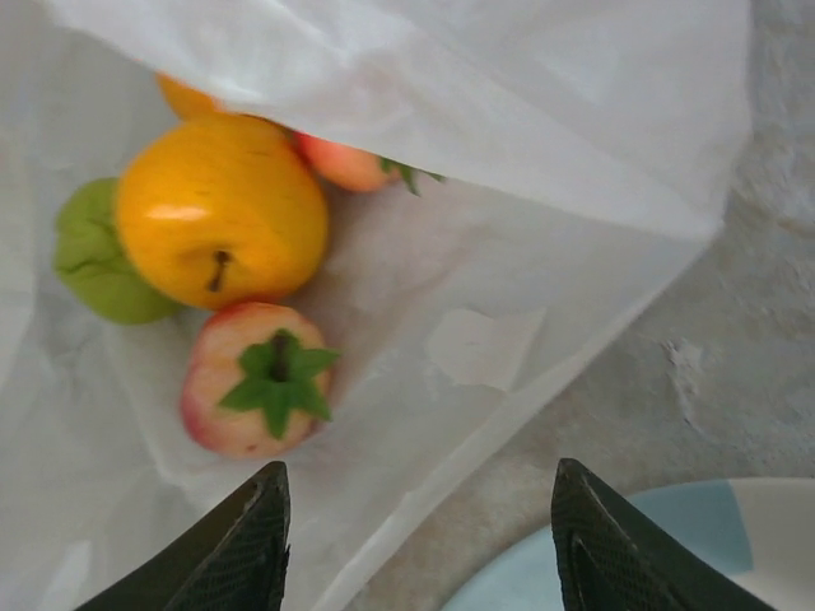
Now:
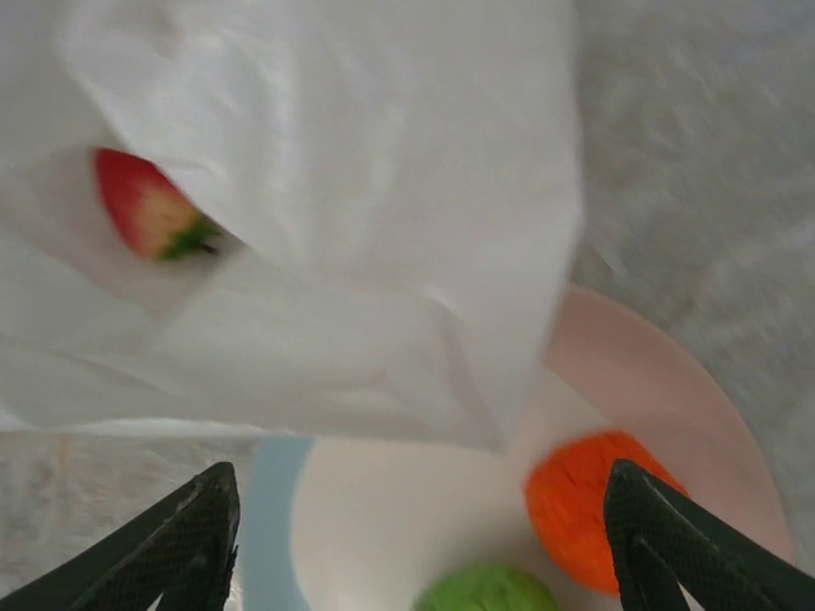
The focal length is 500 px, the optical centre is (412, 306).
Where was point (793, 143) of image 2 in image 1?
out of view
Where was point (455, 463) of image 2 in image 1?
out of view
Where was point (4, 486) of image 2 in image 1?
out of view
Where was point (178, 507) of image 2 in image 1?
on the gripper
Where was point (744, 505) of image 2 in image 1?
out of view
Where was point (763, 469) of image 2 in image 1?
out of view
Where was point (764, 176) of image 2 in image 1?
out of view
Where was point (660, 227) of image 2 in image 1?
out of view
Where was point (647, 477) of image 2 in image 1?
on the gripper
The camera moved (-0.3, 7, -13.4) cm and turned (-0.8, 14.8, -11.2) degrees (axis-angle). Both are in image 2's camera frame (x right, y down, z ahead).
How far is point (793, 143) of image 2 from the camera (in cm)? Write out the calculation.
In image 1: out of view, so can't triangulate
Estimated depth ≈ 26.9 cm
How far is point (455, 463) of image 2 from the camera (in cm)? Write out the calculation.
In image 1: out of view, so can't triangulate
Estimated depth ≈ 25.0 cm
